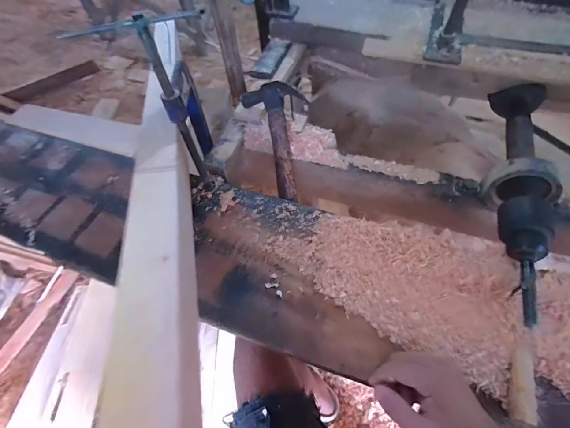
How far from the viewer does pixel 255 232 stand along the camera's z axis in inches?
20.05

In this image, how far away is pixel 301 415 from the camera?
0.477 metres

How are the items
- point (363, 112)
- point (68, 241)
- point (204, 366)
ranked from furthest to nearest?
1. point (363, 112)
2. point (204, 366)
3. point (68, 241)

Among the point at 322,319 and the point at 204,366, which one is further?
the point at 204,366

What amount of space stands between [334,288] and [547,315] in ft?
0.896

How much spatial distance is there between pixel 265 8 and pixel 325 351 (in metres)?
0.685

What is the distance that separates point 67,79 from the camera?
1.849 meters

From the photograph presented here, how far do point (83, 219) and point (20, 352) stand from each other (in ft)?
2.864

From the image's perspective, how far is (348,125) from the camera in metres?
1.011

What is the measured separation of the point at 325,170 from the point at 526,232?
31.9 cm

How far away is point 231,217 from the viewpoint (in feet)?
1.726

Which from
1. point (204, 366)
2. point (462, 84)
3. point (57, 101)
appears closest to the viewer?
point (462, 84)

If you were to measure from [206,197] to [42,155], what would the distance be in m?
0.351

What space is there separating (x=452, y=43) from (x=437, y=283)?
0.441 m

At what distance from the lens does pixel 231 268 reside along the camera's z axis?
47.8 centimetres

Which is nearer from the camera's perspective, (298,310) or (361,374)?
(361,374)

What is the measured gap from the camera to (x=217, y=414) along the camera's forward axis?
0.856 metres

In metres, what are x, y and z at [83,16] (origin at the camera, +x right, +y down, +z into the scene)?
(-1.384, -1.358, 2.163)

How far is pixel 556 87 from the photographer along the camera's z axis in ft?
1.786

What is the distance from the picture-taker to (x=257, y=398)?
0.492m

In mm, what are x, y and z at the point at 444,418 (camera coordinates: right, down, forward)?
(155, 198, 305)

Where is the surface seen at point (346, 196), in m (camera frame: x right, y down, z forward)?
(0.122, -0.035, 0.627)

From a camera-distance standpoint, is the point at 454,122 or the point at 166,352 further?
the point at 454,122
